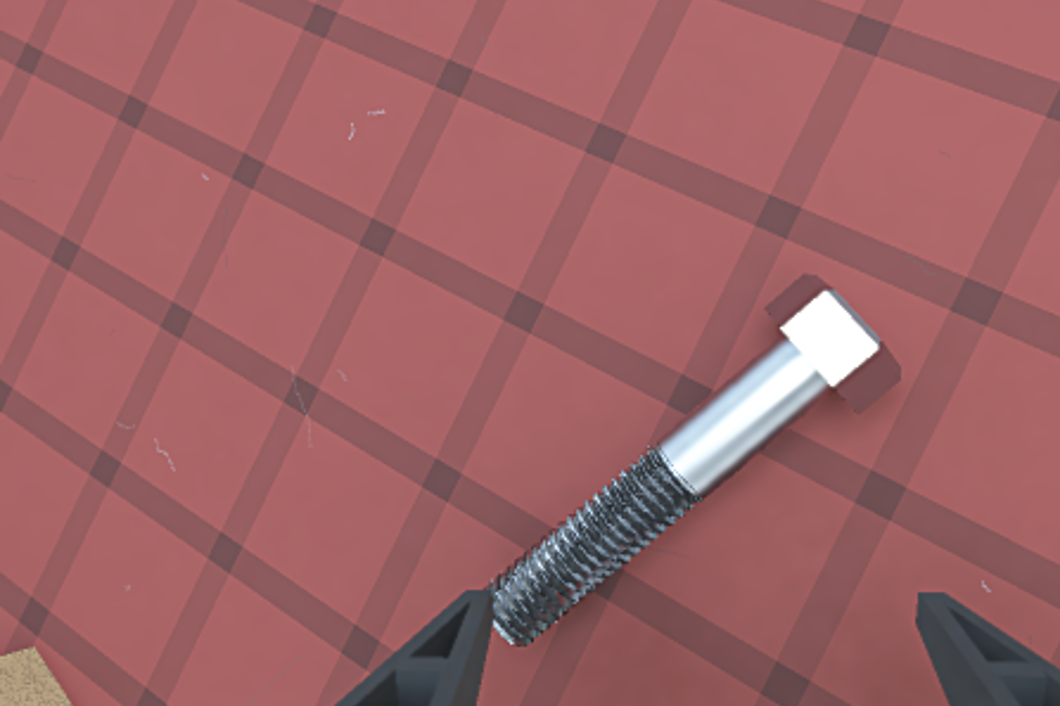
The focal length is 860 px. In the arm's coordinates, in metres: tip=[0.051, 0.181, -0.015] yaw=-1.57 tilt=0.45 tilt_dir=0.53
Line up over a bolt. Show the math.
Bolt: at (698, 453)
Spot straight below the gripper: (748, 547)
Error right in the picture ≈ -0.007 m
Error up in the picture ≈ 0.021 m
Picture right, in the arm's axes = (cos(yaw), sin(yaw)) = (cos(-1.57), sin(-1.57)) = (0.001, -1.000)
Picture up, in the arm's axes = (-sin(yaw), cos(yaw)) = (1.000, 0.001)
Move = error right · picture right + error up · picture up = -0.007 · (0.001, -1.000) + 0.021 · (1.000, 0.001) = (0.021, 0.007) m
Target = tip + move = (0.051, 0.181) + (0.021, 0.007) = (0.072, 0.188) m
Distance to move = √(0.021² + 0.007²) = 0.022 m
Lined up already (within 0.02 m)? 0.022 ≥ 0.02, so no
